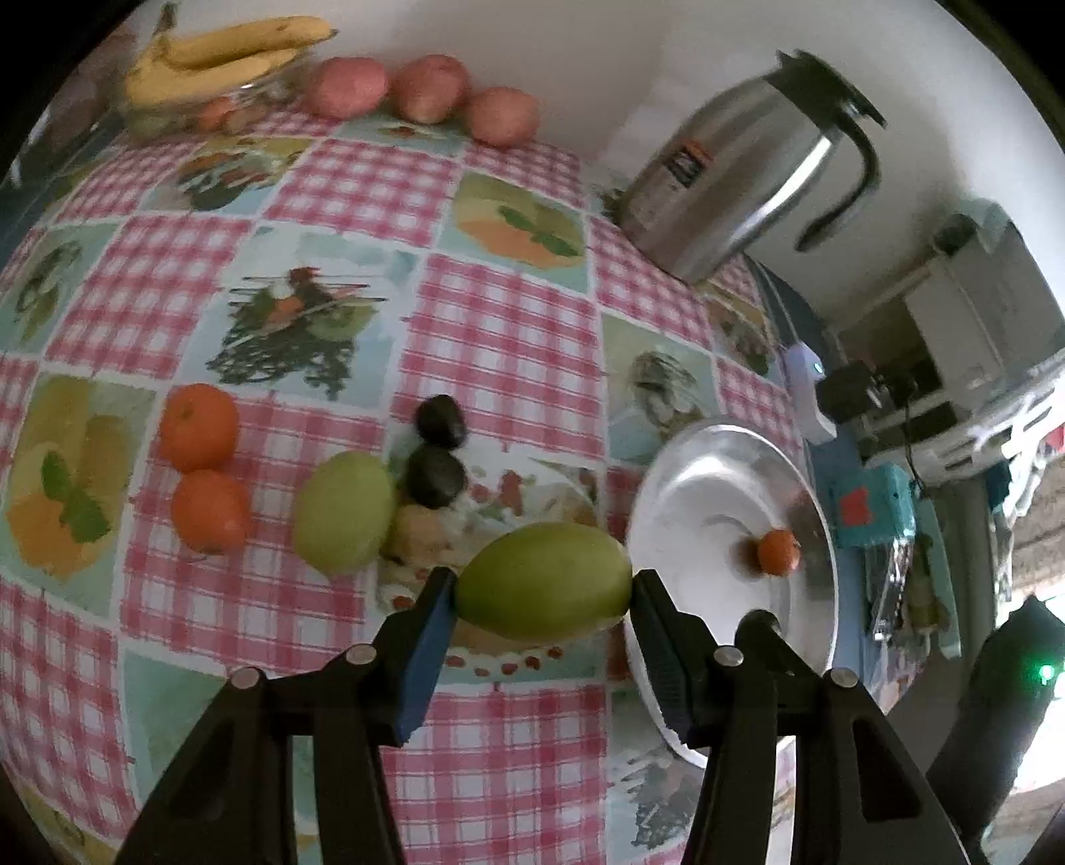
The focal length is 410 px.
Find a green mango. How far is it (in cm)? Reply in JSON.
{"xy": [543, 581], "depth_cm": 10.2}
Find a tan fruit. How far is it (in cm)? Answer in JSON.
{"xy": [417, 528], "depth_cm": 15.9}
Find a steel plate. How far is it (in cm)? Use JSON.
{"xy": [699, 480], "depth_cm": 26.9}
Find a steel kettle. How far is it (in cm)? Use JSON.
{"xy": [745, 179], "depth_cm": 24.6}
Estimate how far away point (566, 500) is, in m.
0.221
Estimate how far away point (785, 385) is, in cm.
38.6
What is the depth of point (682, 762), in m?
0.197
